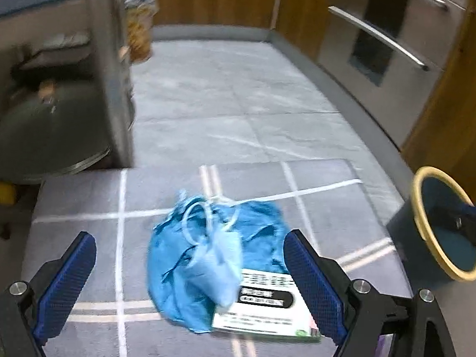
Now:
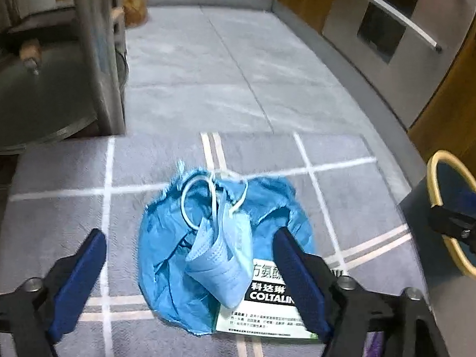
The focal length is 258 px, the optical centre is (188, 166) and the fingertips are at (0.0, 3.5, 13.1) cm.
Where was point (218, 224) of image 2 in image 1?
[212, 240]
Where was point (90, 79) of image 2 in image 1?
[103, 117]
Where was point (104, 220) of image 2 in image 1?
[119, 239]
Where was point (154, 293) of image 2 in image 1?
[161, 298]
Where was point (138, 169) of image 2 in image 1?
[147, 197]
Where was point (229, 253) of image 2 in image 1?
[223, 264]
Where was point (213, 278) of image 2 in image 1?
[208, 281]
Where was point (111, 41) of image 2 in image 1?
[121, 80]
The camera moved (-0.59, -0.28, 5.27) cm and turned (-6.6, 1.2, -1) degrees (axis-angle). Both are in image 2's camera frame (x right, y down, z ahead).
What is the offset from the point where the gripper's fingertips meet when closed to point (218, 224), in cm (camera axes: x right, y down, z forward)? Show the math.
Same point in image 1: (212, 240)
Lens distortion: too large to triangulate
Estimated depth ≈ 19.0 cm
Right of the camera = (x − centre x) × depth / focal length = (218 − 188) × 19.0 / 258 = 2.2 cm
Down from the camera = (y − centre y) × depth / focal length = (224 − 166) × 19.0 / 258 = 4.3 cm
Offset = (right, down, depth) − fingertips = (2.2, 4.3, 19.0) − (0.0, 3.5, 13.1) = (2.2, 0.8, 5.9) cm
Between the fingers? no
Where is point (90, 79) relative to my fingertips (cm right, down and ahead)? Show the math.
Same point in image 1: (103, 117)
Lens distortion: too large to triangulate
Estimated depth ≈ 27.3 cm
Right of the camera ≈ -11.4 cm
Down from the camera ≈ -10.2 cm
Offset = (right, down, depth) − fingertips = (-11.4, -10.2, 27.3) − (0.0, 3.5, 13.1) = (-11.4, -13.7, 14.2) cm
Between the fingers? no
